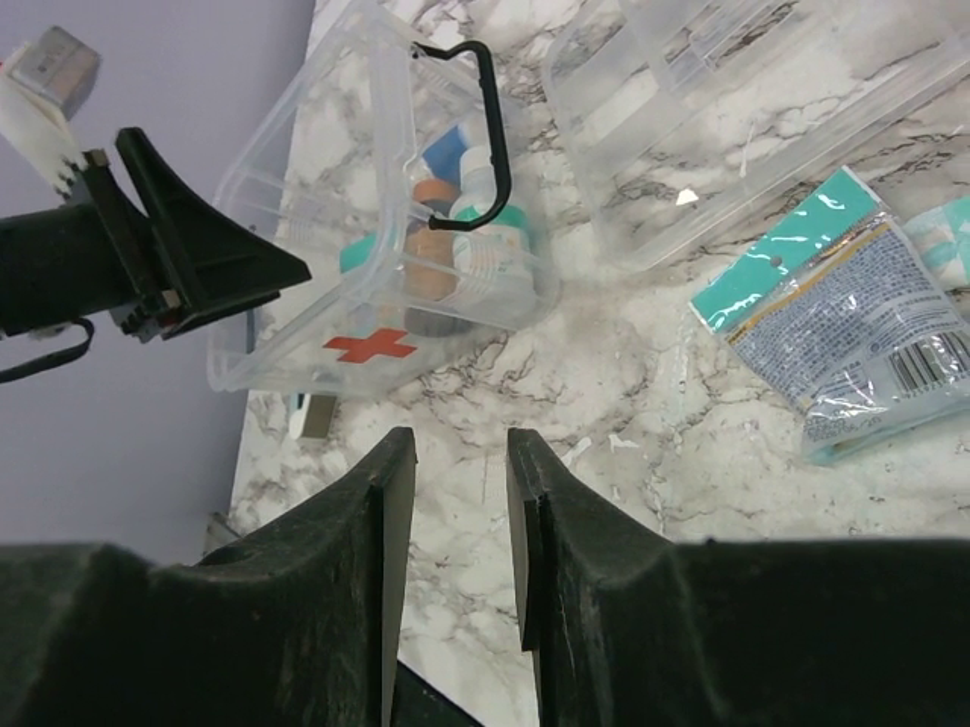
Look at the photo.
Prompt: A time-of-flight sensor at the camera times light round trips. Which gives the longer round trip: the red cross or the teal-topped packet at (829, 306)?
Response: The red cross.

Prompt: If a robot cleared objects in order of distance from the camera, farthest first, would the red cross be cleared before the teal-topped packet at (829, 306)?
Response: Yes.

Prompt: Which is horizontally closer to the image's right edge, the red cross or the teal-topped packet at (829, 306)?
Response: The teal-topped packet.

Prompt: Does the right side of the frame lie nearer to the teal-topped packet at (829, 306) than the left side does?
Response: Yes.

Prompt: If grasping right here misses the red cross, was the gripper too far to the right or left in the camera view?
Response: Right.

